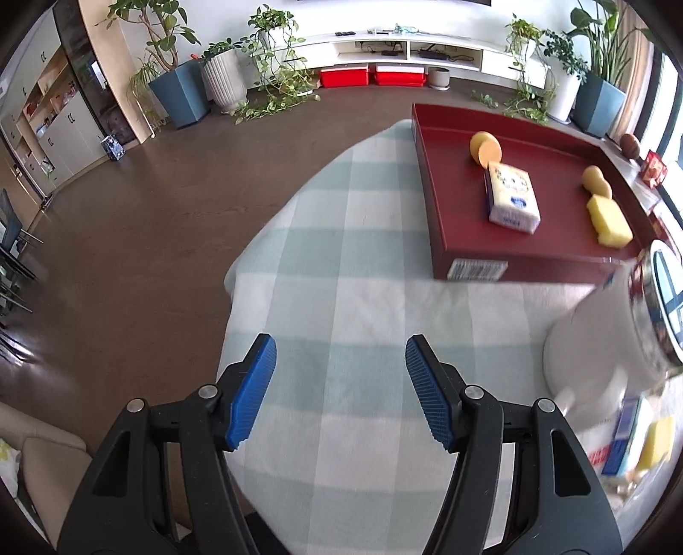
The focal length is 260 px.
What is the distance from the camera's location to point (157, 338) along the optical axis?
0.72 meters

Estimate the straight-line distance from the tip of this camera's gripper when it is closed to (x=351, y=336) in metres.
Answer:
0.06

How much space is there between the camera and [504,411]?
0.214ft

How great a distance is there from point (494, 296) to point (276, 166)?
3.642 feet

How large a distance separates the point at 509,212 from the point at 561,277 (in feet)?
0.26

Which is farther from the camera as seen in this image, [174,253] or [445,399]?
[174,253]

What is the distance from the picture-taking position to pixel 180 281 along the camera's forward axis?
82.8cm

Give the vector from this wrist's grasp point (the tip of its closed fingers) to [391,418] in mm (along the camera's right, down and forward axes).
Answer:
(34, 61, 22)

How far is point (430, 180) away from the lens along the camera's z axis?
205 millimetres

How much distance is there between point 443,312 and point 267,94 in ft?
6.48

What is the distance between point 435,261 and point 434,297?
0.091 ft

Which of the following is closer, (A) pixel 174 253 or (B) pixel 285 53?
(A) pixel 174 253

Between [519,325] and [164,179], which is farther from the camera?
[164,179]

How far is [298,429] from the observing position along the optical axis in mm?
155

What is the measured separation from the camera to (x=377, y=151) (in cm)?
30.0

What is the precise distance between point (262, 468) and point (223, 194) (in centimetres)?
111.9

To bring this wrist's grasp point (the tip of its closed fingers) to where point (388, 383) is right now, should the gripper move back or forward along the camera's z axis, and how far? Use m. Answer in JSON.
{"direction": "forward", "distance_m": 0.035}

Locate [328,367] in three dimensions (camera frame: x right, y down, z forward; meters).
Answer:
(-0.008, 0.066, 0.176)

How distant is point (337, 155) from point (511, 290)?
1.05 meters

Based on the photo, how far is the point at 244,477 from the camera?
0.14m

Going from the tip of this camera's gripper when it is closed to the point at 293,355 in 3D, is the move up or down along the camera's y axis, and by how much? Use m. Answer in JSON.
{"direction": "down", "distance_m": 0.026}

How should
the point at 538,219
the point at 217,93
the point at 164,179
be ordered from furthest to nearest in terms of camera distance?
1. the point at 217,93
2. the point at 164,179
3. the point at 538,219

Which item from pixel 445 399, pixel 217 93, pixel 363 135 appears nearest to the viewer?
pixel 445 399

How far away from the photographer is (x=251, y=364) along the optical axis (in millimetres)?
92

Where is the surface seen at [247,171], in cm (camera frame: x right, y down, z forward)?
(-42.5, -46.6, 110.8)

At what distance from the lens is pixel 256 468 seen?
0.14m

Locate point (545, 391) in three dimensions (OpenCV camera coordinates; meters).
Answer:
(0.156, 0.090, 0.139)
